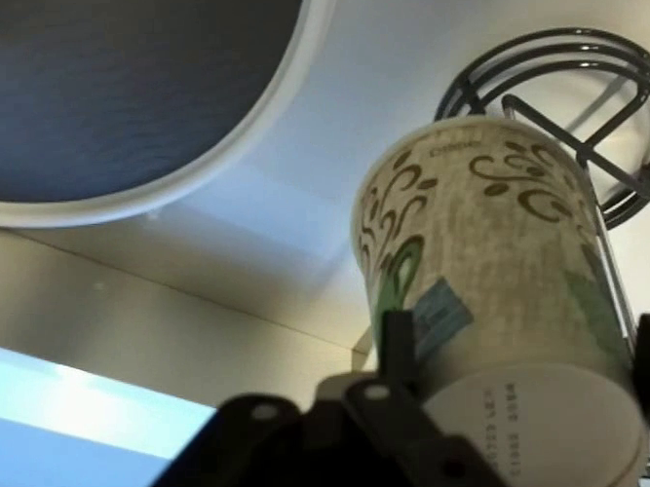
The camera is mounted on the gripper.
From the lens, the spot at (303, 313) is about 62.9 cm away.
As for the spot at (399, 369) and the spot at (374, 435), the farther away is the spot at (399, 369).
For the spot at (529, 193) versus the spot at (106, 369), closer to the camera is the spot at (529, 193).
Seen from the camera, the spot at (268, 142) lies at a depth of 49.9 cm.
